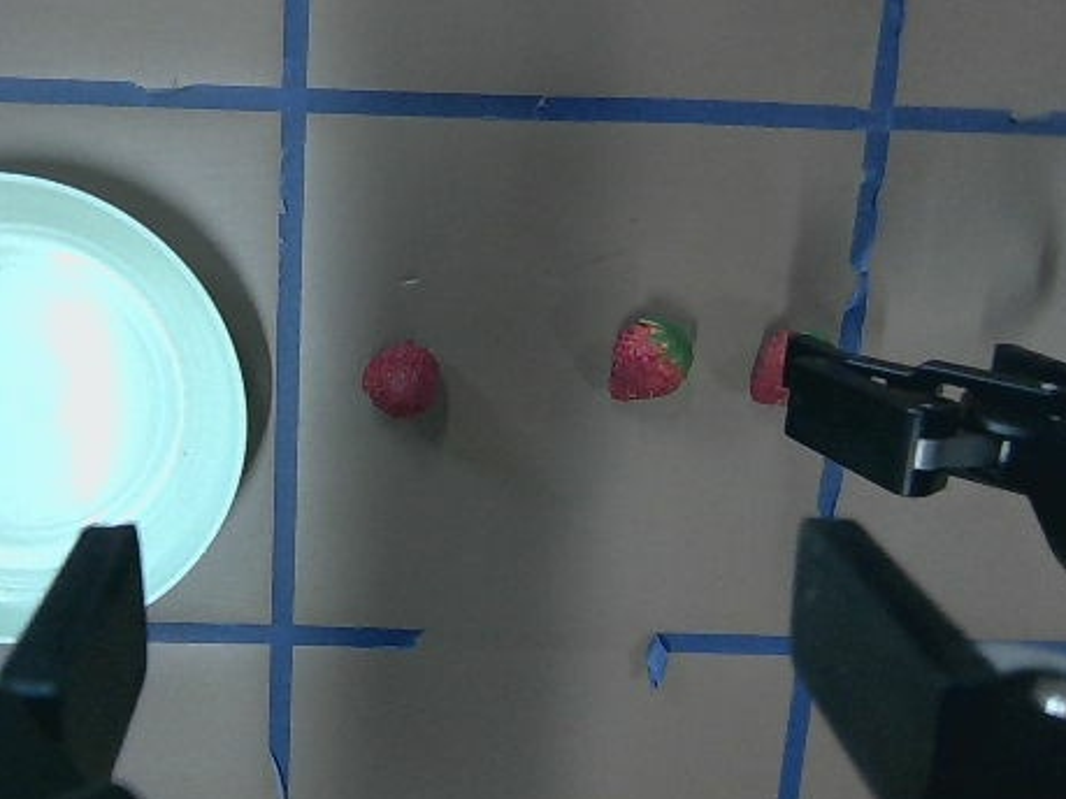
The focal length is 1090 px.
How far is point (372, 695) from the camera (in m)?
0.491
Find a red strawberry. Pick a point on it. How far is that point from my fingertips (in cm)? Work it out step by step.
Where the fingertips would meet: at (465, 551), depth ≈ 15.9 cm
Red strawberry: at (651, 351), depth ≈ 43.1 cm
Ahead = object depth - fingertip depth = 43.1 - 15.9 = 27.2 cm
Right of the fingertips ≈ 9.3 cm
Down from the fingertips ≈ -1.3 cm
Total distance = √(ahead² + right² + down²) = √(27.2² + 9.3² + (-1.3)²) = 28.8 cm
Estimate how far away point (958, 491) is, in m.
0.475
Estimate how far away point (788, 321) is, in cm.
45.7
